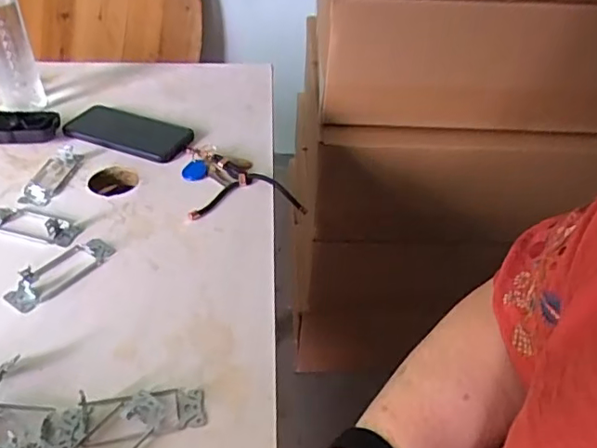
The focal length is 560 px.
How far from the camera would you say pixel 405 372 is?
388 millimetres

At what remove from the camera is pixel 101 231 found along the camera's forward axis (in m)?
0.582

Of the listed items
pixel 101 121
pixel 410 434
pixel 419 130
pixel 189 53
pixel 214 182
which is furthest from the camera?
pixel 189 53

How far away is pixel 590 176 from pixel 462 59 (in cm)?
32.5

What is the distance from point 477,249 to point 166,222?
671 millimetres

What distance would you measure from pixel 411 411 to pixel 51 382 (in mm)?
283

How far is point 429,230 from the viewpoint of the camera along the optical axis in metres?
1.011

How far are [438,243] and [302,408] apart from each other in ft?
1.581

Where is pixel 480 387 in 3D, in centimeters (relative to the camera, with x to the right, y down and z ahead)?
(12.1, 10.8, 37.1)

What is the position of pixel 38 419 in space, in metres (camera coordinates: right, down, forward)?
(-0.195, 0.147, 0.415)

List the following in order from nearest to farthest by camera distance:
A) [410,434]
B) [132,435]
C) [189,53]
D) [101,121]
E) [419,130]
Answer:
[410,434]
[132,435]
[101,121]
[419,130]
[189,53]

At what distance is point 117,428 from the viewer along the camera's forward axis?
0.413 meters

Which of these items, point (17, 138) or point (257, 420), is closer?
point (257, 420)

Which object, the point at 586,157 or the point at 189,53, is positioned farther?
the point at 189,53

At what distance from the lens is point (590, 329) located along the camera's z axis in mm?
254

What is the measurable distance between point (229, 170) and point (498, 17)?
42.5cm

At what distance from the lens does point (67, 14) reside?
1.462m

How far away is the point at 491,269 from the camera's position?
108.7 cm

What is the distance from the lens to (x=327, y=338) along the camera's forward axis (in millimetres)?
1187

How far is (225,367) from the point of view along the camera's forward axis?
462 millimetres

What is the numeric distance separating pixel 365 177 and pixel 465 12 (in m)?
0.286

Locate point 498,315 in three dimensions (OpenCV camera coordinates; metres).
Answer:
(0.135, 0.062, 0.379)

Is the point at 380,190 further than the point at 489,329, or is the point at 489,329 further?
the point at 380,190
